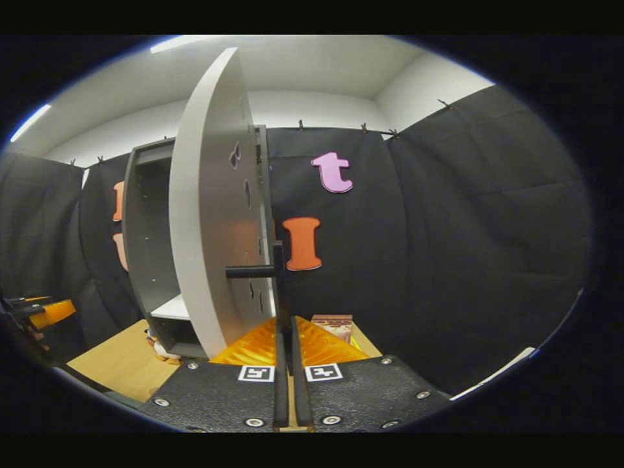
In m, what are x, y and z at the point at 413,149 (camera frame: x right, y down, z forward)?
(0.614, -0.551, 1.019)

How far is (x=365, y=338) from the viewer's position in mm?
787

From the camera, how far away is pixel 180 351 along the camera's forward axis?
0.517m

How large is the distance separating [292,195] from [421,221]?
2.369ft

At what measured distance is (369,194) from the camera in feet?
3.547

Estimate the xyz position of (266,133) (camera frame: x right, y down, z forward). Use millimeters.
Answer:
(-109, -298, 471)

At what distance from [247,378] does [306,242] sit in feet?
3.158

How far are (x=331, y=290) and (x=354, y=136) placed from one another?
3.285 ft

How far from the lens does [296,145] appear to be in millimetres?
1040

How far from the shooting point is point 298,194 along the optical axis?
3.351 ft

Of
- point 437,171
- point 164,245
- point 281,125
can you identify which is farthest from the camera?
point 281,125

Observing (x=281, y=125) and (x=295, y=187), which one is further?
(x=281, y=125)

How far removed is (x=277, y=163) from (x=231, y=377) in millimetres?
1080

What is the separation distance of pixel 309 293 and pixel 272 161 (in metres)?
0.795

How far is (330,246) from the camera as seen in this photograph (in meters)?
1.037

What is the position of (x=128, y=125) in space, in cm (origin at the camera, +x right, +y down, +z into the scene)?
(-172.5, -126.2, 113.7)

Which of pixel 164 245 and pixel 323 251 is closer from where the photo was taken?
pixel 164 245

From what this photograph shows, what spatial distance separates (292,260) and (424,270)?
2.410 feet

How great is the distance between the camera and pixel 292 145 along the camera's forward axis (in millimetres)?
1038

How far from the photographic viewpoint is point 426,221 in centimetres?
101.0

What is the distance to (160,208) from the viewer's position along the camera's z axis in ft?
1.947

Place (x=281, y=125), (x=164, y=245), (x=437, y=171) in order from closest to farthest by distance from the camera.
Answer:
(x=164, y=245), (x=437, y=171), (x=281, y=125)
